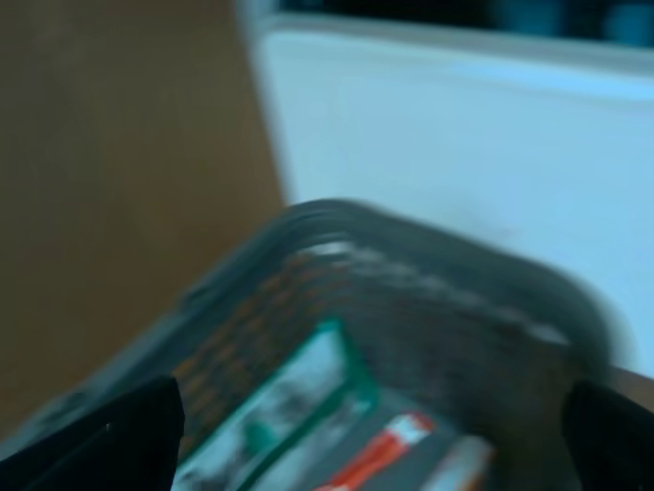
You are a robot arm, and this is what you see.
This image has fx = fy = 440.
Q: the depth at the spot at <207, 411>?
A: 388 mm
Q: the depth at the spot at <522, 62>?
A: 408 mm
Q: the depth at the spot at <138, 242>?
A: 523 mm
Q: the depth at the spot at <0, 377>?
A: 450 mm
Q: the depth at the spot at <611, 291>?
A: 481 mm
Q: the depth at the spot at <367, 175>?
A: 603 mm
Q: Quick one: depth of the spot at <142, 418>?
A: 86 mm
